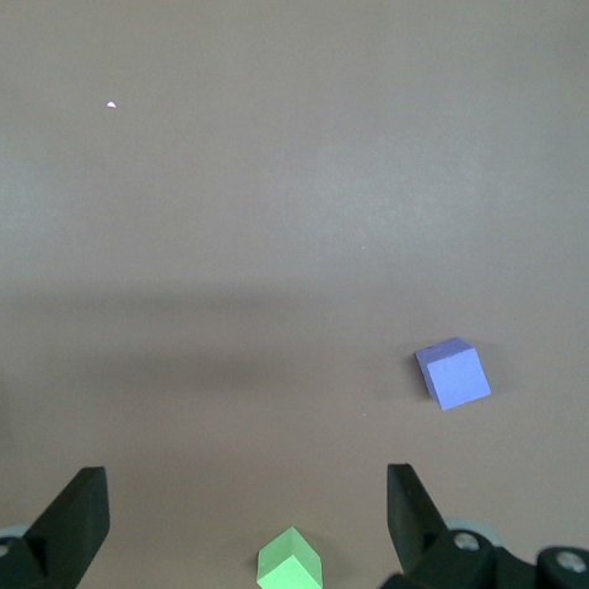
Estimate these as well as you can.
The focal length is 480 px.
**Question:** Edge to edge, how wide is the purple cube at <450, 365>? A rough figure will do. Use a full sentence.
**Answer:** The true width of the purple cube at <450, 365> is 0.06 m.

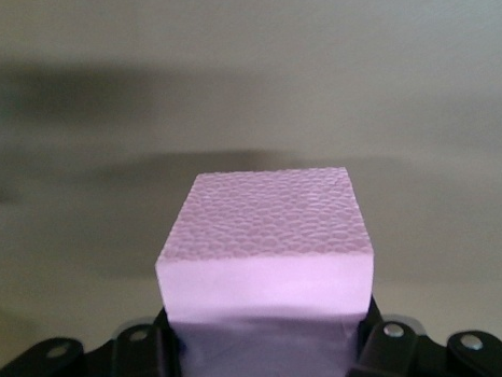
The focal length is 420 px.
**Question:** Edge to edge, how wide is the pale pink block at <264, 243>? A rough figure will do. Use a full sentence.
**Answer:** The true width of the pale pink block at <264, 243> is 0.06 m.

